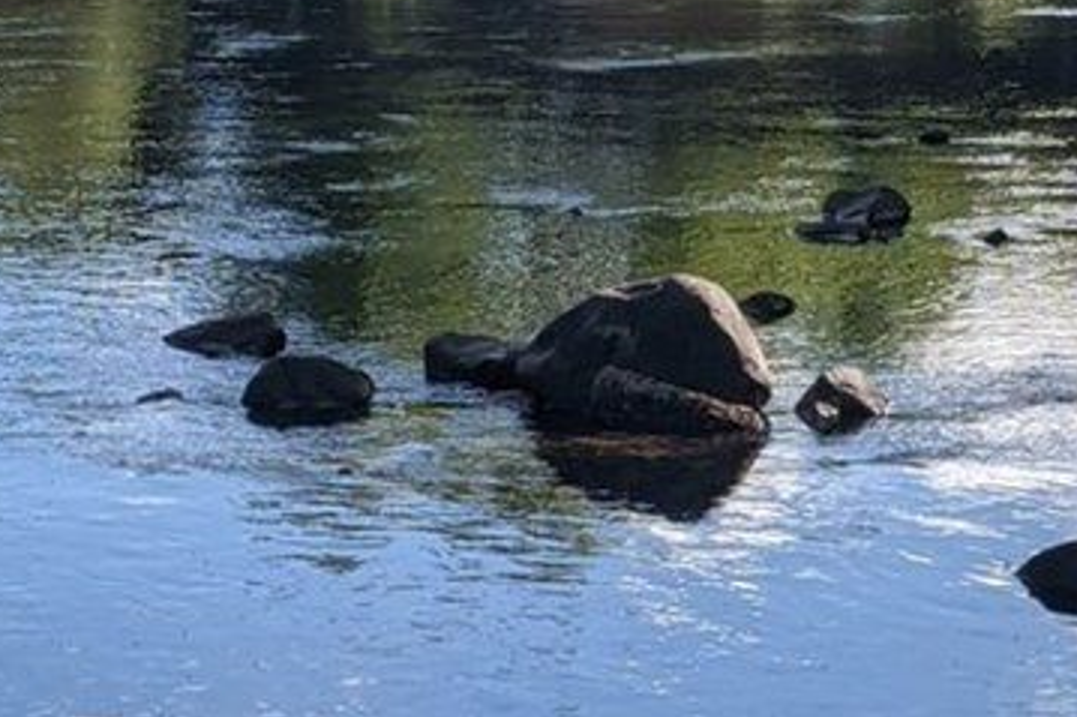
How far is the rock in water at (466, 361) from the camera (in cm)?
814.8
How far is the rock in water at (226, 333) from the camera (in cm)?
851.6
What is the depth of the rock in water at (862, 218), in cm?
1039.8
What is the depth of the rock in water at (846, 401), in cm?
768.8
